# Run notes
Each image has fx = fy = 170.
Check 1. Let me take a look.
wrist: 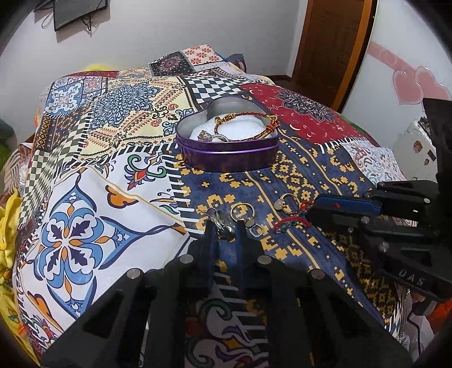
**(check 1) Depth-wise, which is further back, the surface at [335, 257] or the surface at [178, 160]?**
the surface at [178, 160]

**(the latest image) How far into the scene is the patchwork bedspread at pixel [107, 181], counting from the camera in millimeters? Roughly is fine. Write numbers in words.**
one hundred thirty-seven millimetres

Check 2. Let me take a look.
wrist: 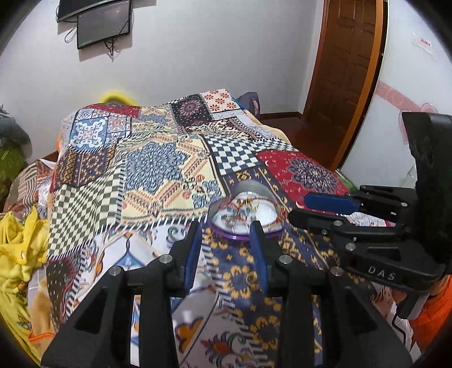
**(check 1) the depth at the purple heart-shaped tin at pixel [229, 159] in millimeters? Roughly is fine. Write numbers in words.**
one hundred fifty-one millimetres

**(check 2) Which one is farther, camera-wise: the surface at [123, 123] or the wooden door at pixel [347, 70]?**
the wooden door at pixel [347, 70]

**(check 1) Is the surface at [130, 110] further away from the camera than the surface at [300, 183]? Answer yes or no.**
yes

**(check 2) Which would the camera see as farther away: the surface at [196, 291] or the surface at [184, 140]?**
the surface at [184, 140]

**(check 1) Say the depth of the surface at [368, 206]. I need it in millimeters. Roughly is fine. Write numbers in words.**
ninety-five millimetres

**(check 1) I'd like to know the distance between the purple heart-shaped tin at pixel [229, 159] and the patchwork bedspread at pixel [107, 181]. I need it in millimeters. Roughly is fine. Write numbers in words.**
one hundred seventeen millimetres

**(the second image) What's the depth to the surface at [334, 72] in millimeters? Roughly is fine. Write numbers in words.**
one thousand three hundred four millimetres

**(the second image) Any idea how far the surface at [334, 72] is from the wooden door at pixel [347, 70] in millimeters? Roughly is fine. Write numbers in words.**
one hundred seventy-three millimetres

